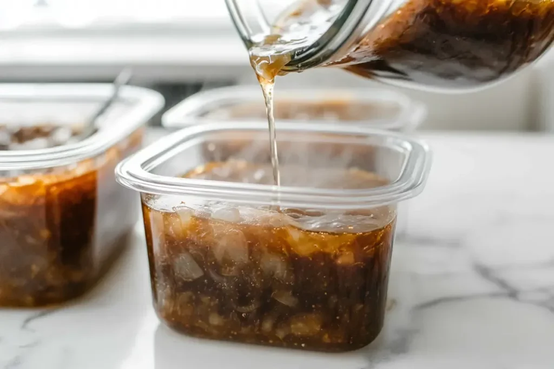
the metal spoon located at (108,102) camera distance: 47 cm
